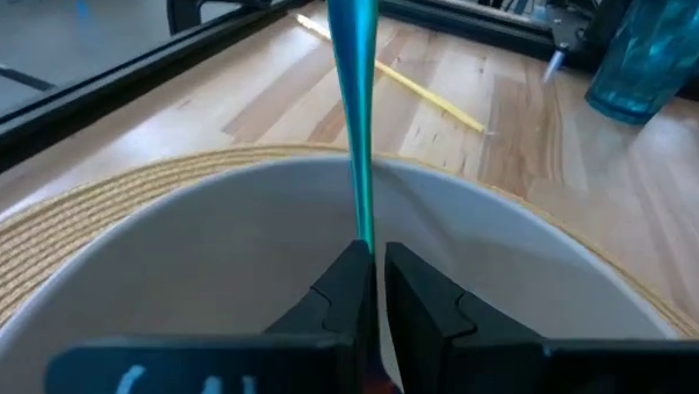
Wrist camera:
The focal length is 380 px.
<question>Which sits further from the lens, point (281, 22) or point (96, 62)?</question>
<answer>point (96, 62)</answer>
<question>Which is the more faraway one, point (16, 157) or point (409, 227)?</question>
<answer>point (16, 157)</answer>
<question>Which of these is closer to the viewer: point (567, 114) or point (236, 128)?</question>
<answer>point (236, 128)</answer>
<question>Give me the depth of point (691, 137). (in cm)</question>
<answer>35.6</answer>
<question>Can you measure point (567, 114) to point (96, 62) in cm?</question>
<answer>234.9</answer>
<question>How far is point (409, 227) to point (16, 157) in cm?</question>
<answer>21.2</answer>
